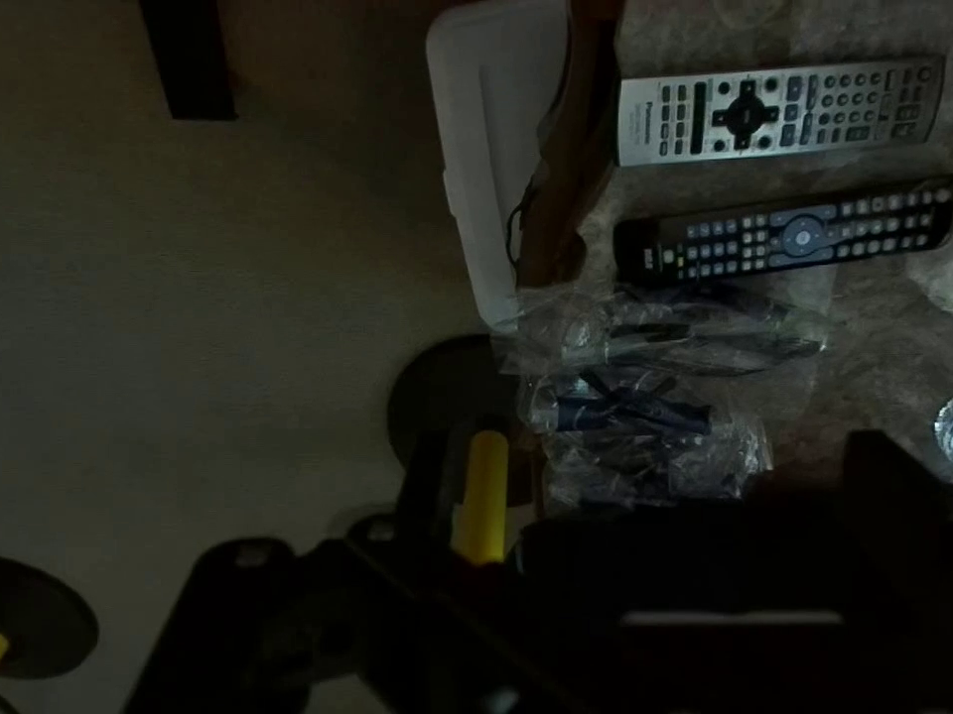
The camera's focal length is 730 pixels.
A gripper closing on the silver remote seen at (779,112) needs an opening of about 4.9cm.
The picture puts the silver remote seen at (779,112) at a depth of 42.2cm.
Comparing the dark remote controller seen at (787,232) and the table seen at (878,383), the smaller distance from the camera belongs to the dark remote controller.
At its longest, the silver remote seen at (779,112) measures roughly 19.4cm.
